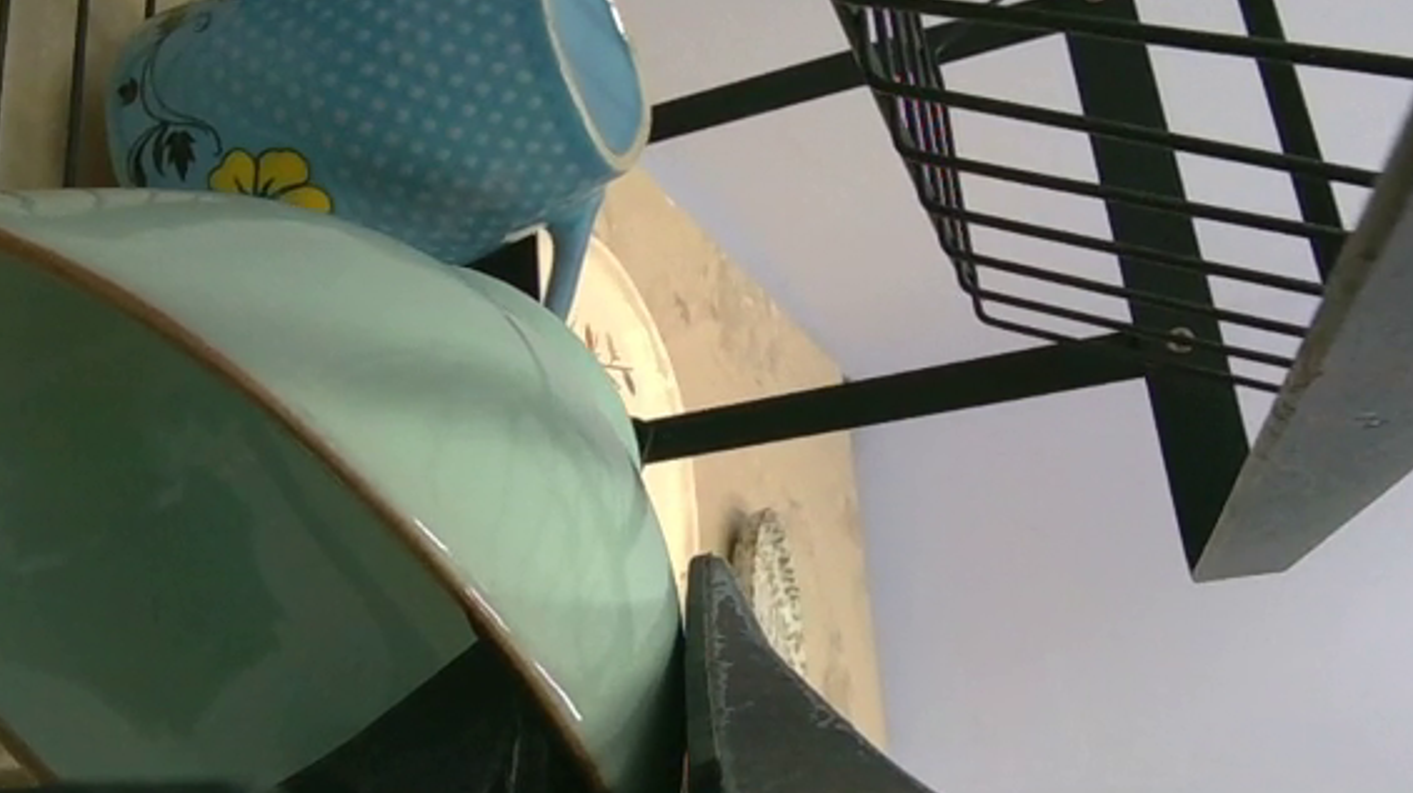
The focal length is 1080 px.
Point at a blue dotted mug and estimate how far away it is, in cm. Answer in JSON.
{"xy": [393, 88], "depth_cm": 22.6}
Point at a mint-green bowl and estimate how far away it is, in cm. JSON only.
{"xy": [223, 461], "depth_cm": 15.9}
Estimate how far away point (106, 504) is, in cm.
15.7
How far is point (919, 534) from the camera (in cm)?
103.8
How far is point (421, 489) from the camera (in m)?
0.09
